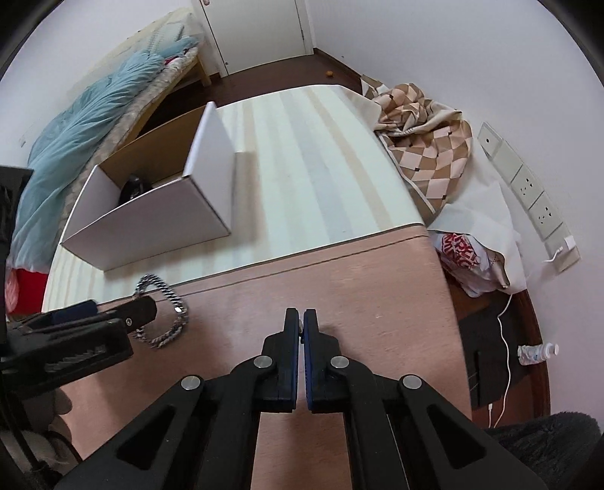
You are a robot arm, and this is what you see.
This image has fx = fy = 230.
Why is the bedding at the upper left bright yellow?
It isn't yellow; it's light blue.

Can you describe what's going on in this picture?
A dark gripper reaches over a table covered partly with a striped surface and partly with a pinkish-brown one. An open white box and a loop of braided cord sit on the table, with part of another black device at the left edge. Behind it are a bed with blue bedding and a white door, and to the right are bunched fabric and a row of wall sockets.

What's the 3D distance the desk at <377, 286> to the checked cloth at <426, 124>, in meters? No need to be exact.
0.58

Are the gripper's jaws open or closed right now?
Almost fully closed.

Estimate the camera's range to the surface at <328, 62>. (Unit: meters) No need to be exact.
1.45

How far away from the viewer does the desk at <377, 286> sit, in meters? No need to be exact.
0.15

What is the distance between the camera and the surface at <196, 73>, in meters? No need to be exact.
1.55

